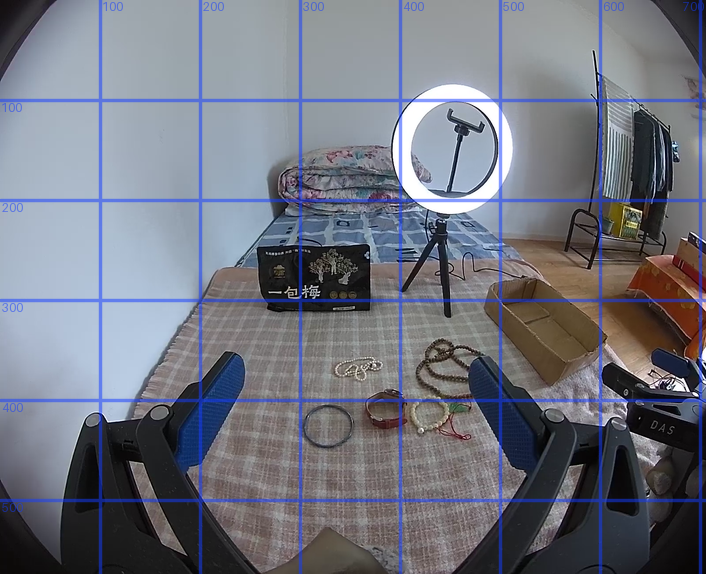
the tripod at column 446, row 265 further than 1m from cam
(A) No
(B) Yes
A
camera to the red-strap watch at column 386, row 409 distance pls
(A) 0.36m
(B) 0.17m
A
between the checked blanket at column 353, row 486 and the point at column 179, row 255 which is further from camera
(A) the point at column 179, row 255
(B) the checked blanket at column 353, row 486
A
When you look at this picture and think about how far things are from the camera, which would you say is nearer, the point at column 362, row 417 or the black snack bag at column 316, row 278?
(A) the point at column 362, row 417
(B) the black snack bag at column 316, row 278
A
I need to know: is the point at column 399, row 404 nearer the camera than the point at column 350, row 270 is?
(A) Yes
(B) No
A
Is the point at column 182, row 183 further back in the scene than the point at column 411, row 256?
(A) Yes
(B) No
B
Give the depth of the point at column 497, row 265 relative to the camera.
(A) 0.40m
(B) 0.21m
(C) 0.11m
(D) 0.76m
D
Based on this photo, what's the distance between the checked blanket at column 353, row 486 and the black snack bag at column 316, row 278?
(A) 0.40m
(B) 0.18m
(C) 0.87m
A
